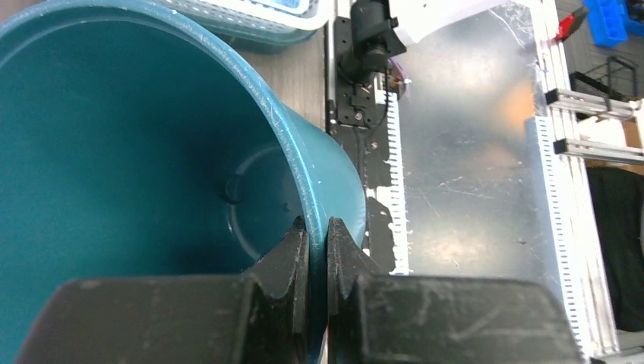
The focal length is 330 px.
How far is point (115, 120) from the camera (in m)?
0.21
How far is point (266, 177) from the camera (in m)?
0.26
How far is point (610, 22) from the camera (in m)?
2.20
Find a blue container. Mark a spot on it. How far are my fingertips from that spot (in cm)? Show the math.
Where the fingertips would meet: pixel (316, 223), depth ≈ 14.9 cm
Blue container: pixel (604, 15), depth ≈ 219.0 cm
Ahead = object depth − fingertip depth = 219.0 − 14.9 = 204.1 cm
Right of the fingertips ≈ 190.9 cm
Down from the fingertips ≈ -115.4 cm
Distance = √(ahead² + right² + down²) = √(204.1² + 190.9² + (-115.4)²) = 302.4 cm
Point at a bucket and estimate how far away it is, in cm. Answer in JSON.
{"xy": [166, 168], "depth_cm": 24.6}
